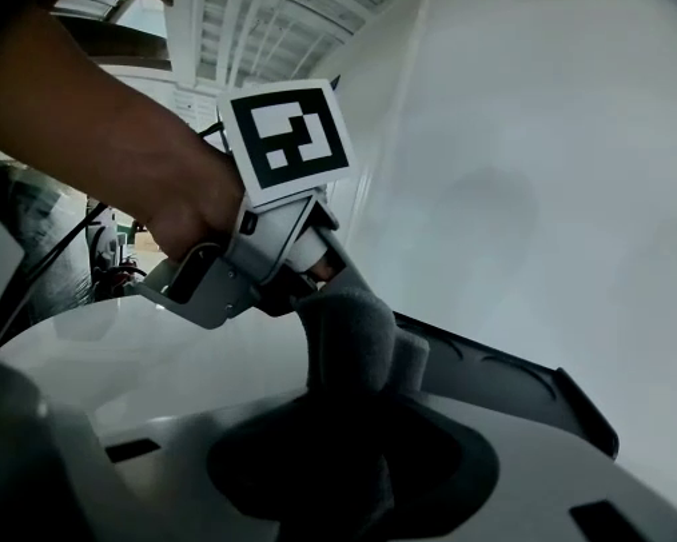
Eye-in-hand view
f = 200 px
How far is the point at (375, 130) from where the picture was taken?
1: 0.97 m 2: 0.35 m 3: 0.58 m
3
How far is the point at (216, 208) from where the picture was taken?
1: 0.04 m 2: 0.03 m 3: 0.10 m 4: 0.07 m
3
How far is the point at (442, 224) from where the picture was taken?
1: 0.09 m 2: 0.36 m 3: 0.18 m 4: 0.72 m
2
How far is the point at (269, 271) from where the picture was taken?
1: 0.11 m 2: 0.17 m 3: 0.25 m
1
How far is the point at (358, 264) from where the picture was taken?
1: 1.13 m 2: 0.57 m 3: 0.15 m 4: 0.29 m
2
